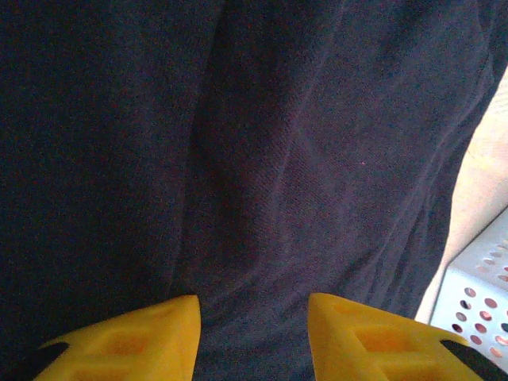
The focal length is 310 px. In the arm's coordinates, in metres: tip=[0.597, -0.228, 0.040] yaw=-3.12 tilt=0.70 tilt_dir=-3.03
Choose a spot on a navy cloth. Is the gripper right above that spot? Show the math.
Navy cloth: pixel (251, 156)
Where the gripper would land: (233, 293)
Gap right in the image: about 0.005 m
Gap up in the image: about 0.045 m
Image right, in the arm's axes = (cos(yaw), sin(yaw)) = (cos(-3.12), sin(-3.12)) = (-1.000, -0.022)
Image up, in the arm's axes = (-sin(yaw), cos(yaw)) = (0.022, -1.000)
Move = gap right * image right + gap up * image up = 0.005 * (-1.000, -0.022) + 0.045 * (0.022, -1.000) = (-0.004, -0.045) m
Target = tip + move = (0.597, -0.228) + (-0.004, -0.045) = (0.593, -0.273) m
Length of the move = sqrt((-0.004)^2 + (-0.045)^2) = 0.045 m
Lined up (within 0.02 m)? 0.045 >= 0.02, so no
